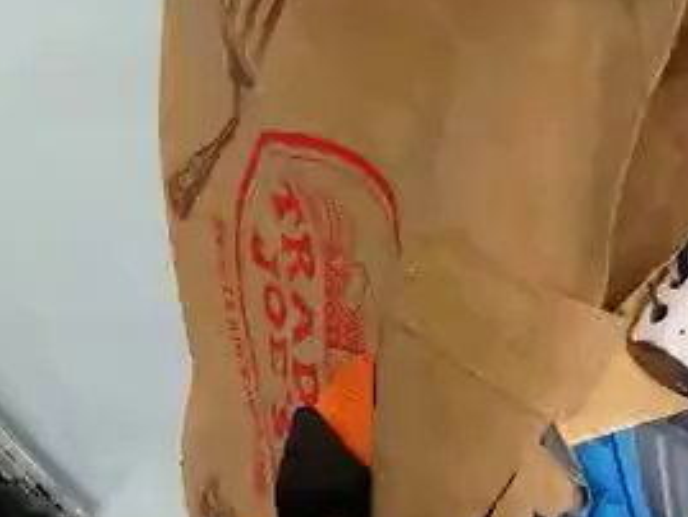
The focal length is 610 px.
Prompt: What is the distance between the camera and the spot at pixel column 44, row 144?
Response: Approximately 1123mm.

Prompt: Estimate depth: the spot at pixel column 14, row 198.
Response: Roughly 1125mm from the viewpoint.

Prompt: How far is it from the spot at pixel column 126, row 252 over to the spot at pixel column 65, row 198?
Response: Close to 138mm.

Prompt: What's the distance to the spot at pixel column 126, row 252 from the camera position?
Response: Its depth is about 1166mm.

